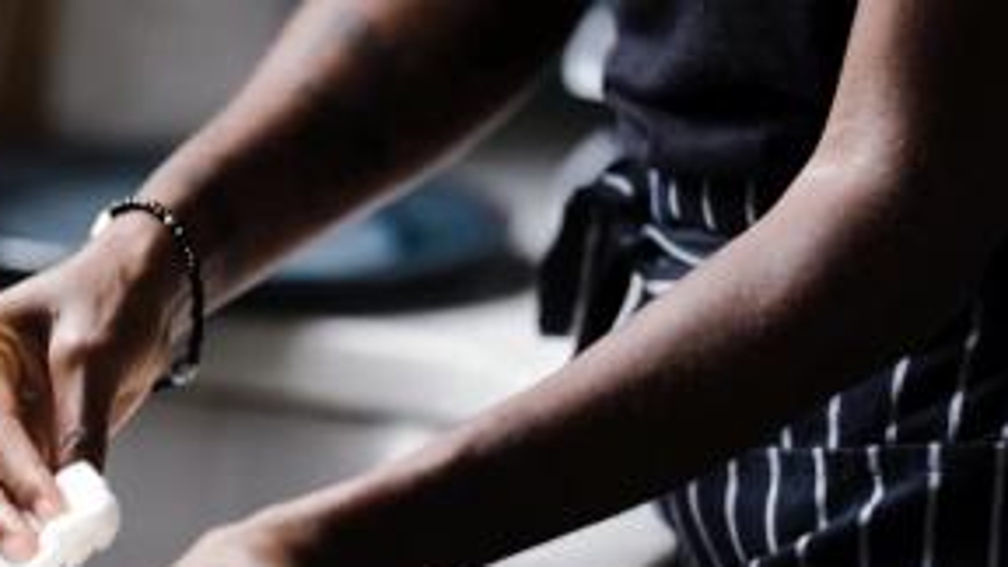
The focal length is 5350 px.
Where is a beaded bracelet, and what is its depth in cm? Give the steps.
Pixel: (187, 274)
Opposite edges: (141, 197), (194, 379)
Size in the image = √((194 - 141)² + (379 - 197)²) = 190 px
Physical size ≈ 7.3 cm
Depth = focal length × physical size / size in the image = 5350 × 7.3 / 190 = 205.6 cm
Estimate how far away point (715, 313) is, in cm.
183.7
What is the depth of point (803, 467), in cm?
198.1
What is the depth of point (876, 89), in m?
1.840
